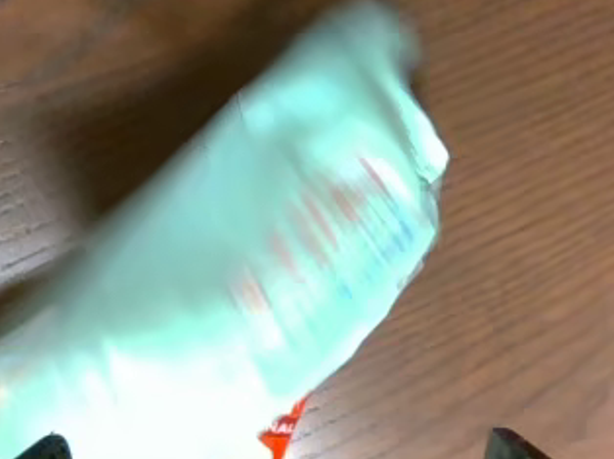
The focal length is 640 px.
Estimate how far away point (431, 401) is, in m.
0.222
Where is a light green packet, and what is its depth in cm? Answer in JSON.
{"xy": [231, 286], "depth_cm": 15.8}
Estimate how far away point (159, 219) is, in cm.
15.9
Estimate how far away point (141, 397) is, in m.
0.164
